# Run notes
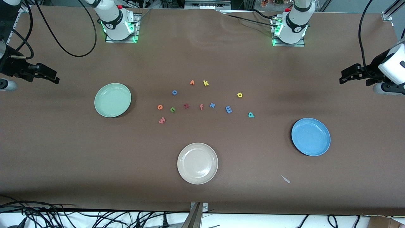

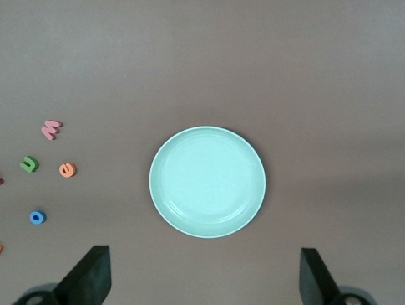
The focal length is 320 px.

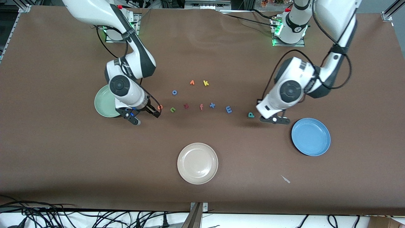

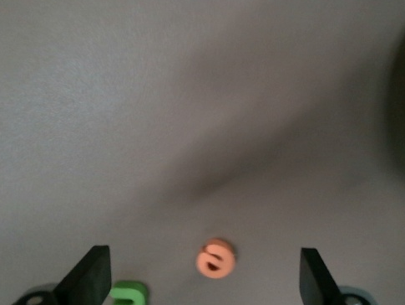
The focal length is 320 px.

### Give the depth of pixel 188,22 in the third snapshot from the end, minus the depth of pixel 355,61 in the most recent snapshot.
32.5 cm.

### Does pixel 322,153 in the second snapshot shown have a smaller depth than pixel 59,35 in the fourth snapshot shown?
Nope.

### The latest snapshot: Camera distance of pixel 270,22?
About 19.1 cm.

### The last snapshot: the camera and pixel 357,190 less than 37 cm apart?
Yep.

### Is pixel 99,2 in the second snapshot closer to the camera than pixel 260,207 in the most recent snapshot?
Nope.

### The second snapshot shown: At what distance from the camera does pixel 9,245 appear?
About 65.6 cm.

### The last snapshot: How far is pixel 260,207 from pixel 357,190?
About 6.9 cm.

